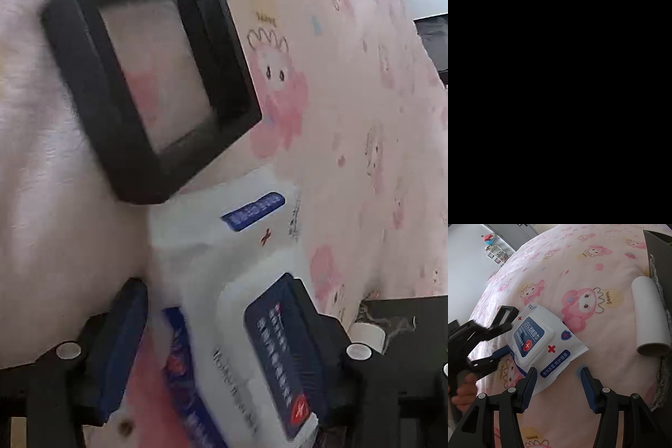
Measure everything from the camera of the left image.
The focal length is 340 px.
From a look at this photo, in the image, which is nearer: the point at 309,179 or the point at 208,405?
the point at 208,405

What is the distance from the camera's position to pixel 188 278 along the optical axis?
0.360 ft

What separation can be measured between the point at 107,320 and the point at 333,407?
0.200 ft

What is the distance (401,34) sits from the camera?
0.59 meters

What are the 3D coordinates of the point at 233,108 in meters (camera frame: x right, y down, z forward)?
(0.004, -0.045, 0.127)

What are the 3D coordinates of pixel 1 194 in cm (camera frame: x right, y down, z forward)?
(-5.2, -0.6, 6.6)

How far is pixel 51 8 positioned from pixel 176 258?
0.275 ft

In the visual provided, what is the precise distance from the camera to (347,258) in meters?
0.27

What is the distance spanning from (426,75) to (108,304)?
1.09 metres

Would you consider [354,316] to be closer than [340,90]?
No

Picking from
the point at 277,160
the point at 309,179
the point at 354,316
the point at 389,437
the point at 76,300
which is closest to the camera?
the point at 389,437

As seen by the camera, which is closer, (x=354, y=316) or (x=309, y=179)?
(x=309, y=179)

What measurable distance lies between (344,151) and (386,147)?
164 mm

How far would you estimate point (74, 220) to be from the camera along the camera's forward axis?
0.278 ft

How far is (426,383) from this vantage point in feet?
0.22

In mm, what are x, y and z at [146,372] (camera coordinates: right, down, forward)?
(-26, 52, 107)

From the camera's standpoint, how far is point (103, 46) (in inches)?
2.78

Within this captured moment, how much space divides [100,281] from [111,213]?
20 mm

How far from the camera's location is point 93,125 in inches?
3.24

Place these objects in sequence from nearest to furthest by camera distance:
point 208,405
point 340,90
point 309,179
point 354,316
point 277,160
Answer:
point 208,405, point 277,160, point 309,179, point 340,90, point 354,316

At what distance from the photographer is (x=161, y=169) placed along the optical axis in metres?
0.09

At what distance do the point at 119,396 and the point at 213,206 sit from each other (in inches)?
2.99

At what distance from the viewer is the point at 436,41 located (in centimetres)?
132.4
